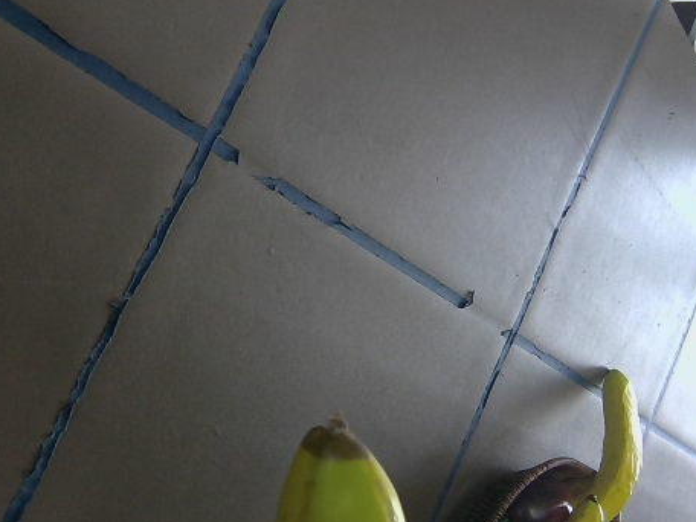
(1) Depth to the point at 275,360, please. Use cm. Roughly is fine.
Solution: 50 cm or so.
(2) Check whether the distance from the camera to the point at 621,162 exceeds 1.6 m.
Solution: No
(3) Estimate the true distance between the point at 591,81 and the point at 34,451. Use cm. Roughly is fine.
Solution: It's about 58 cm.
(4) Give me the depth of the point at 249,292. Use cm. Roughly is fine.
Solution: 47 cm, roughly.
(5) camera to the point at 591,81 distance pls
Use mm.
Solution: About 688 mm from the camera.
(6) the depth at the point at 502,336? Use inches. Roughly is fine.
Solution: 27 in or so.
